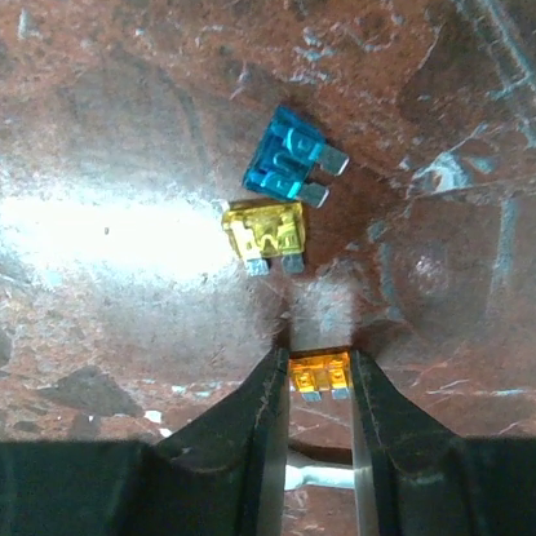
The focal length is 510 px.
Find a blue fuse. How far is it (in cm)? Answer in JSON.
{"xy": [291, 147], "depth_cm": 10.7}
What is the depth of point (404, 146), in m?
0.11
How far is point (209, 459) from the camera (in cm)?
7.1
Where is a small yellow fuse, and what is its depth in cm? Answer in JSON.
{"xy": [265, 229], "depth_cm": 12.1}
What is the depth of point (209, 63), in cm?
10.0
